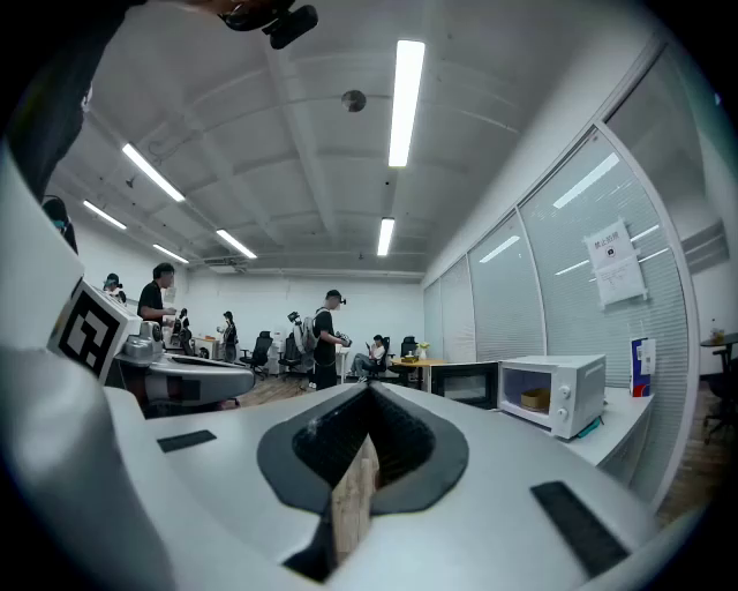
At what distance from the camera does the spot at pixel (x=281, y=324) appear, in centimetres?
408.9 cm.
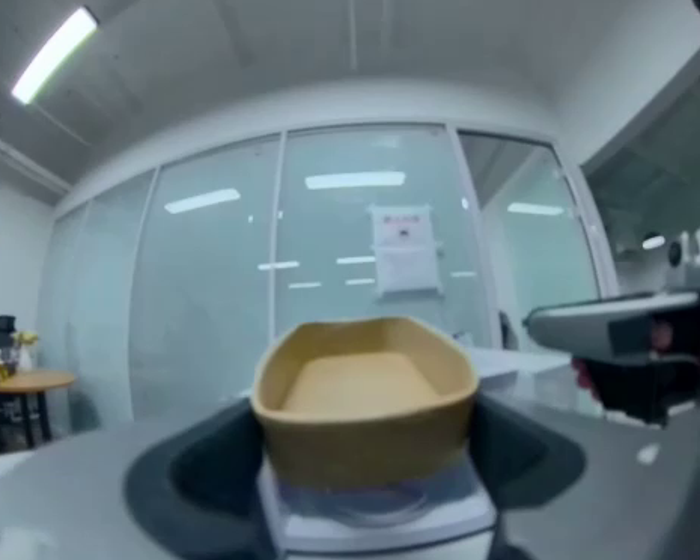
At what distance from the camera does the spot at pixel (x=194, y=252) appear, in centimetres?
116.6 cm.
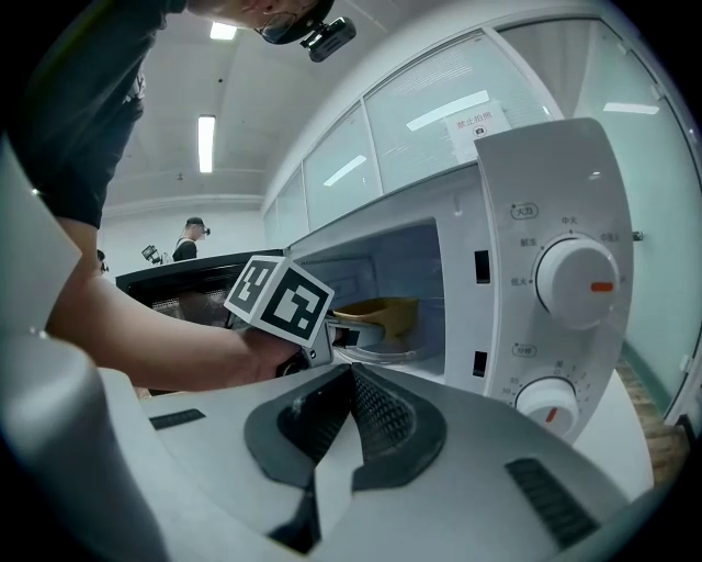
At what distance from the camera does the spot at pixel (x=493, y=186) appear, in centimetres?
7.0 cm.
